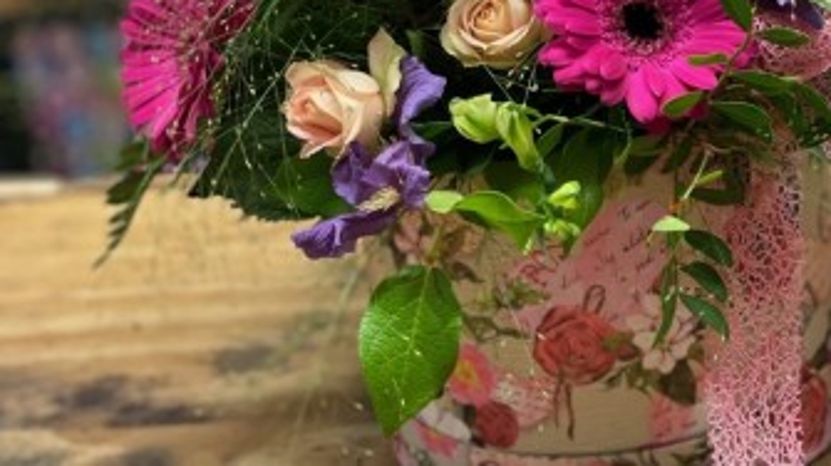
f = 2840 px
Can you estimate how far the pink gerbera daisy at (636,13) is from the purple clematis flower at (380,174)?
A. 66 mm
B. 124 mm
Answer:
B.
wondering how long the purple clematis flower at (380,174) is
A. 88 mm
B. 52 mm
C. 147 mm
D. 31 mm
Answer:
A.
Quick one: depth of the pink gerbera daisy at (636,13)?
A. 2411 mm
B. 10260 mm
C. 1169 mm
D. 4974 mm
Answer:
C.
